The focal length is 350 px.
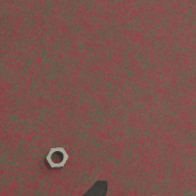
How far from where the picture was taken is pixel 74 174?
0.258 meters

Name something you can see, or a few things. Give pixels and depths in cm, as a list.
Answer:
- nut [56,151]: 25.7 cm

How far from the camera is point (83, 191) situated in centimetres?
25.4

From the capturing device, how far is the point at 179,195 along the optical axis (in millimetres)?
258

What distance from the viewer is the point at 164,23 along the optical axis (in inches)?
12.00
